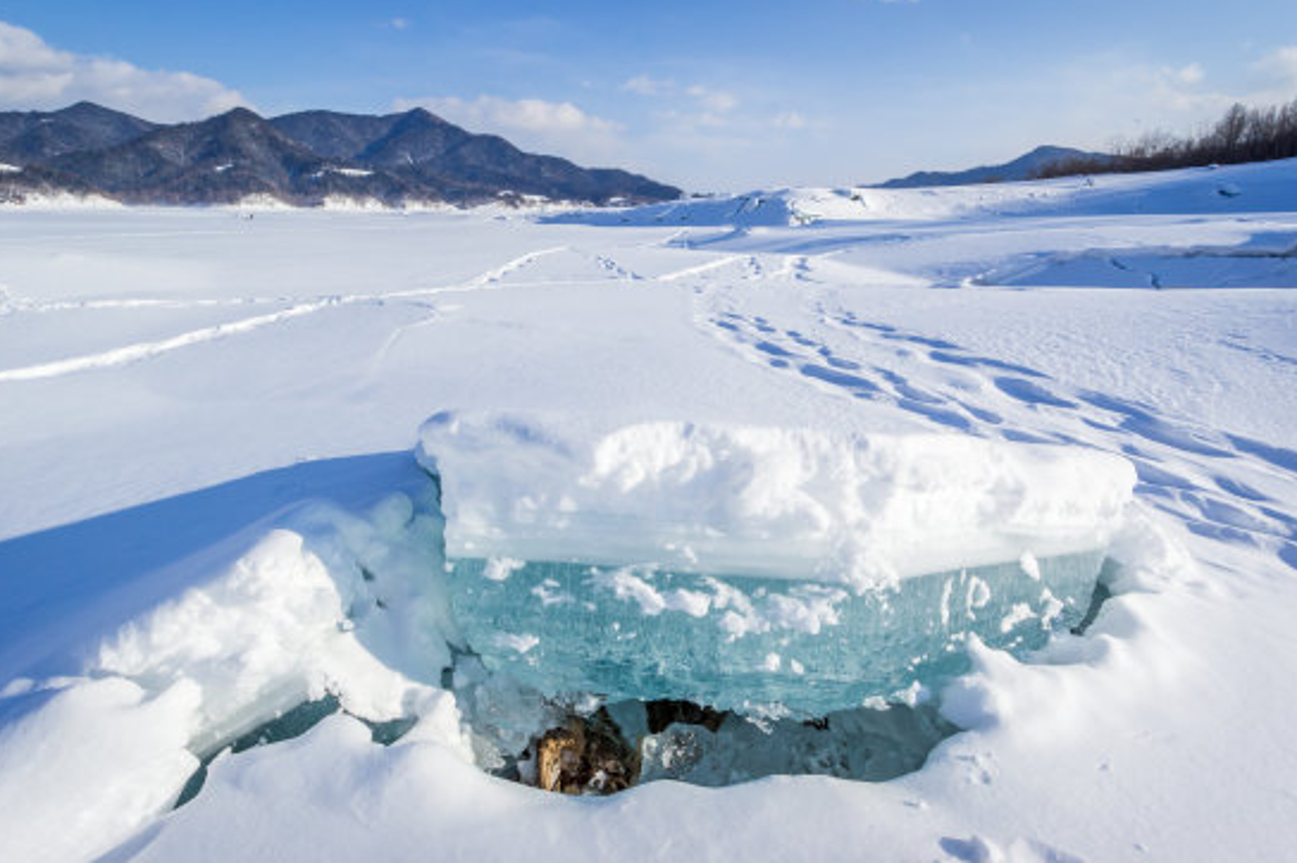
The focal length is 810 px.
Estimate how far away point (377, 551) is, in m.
1.804
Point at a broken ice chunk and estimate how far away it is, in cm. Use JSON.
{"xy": [756, 551], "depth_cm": 162.8}
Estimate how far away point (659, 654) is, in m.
1.630
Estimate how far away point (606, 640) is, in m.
1.639
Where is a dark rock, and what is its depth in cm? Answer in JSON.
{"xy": [585, 759], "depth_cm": 167.5}
